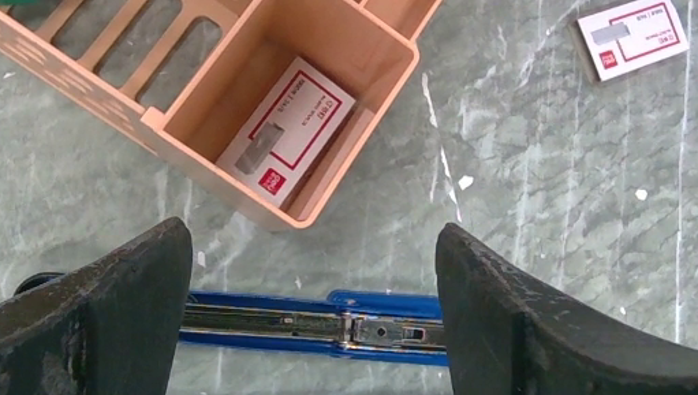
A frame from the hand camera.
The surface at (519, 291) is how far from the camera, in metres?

0.097

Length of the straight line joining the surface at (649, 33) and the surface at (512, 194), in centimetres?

13.2

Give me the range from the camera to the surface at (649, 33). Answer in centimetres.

34.9

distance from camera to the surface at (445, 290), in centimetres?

13.6

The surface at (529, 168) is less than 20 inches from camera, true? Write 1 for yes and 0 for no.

1

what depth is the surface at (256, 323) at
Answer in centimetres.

26.5

